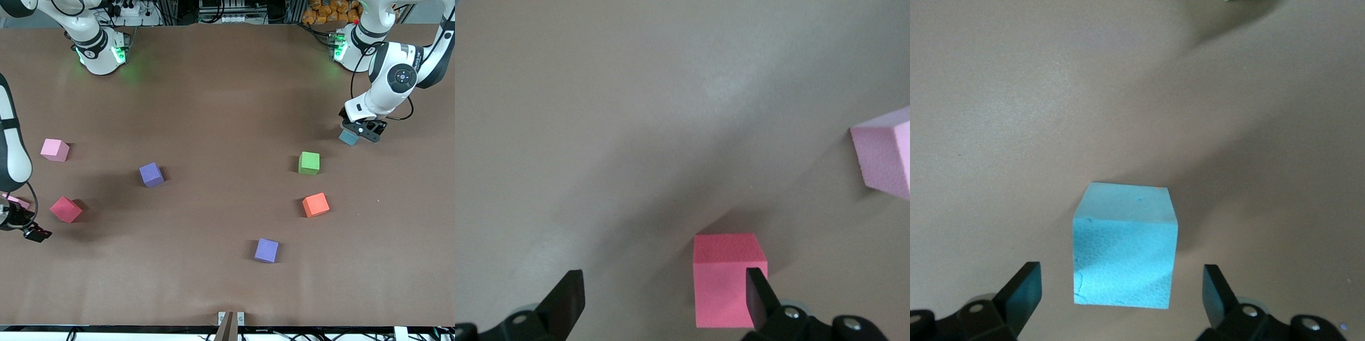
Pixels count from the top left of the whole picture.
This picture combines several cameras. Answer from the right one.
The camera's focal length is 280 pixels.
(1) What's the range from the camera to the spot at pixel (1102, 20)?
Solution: ~6.9 inches
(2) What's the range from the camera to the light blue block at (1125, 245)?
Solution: ~6.1 inches
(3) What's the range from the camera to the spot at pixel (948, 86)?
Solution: ~7.4 inches
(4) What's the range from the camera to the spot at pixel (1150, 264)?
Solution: ~6.2 inches
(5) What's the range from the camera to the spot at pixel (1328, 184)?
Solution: ~8.2 inches
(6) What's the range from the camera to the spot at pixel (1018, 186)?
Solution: ~8.2 inches
